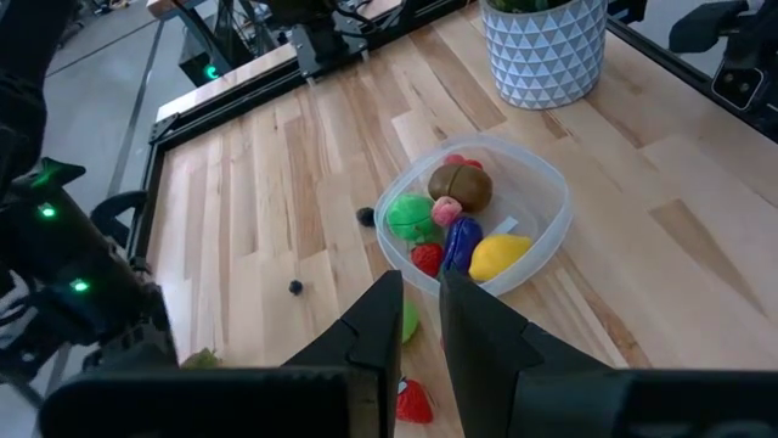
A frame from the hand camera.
Input: Is less or more of the container at pixel x=530, y=198 found on the photo's right half than on its left half?
Output: More
Input: Gust hitting the container at pixel x=530, y=198 on its centre-facing side: would it move left or right in the photo?
Output: Right
Input: After the wrist spins the camera 360 degrees about its viewing axis, where does the white pot at pixel x=547, y=44 appear, left or right?
Output: Right
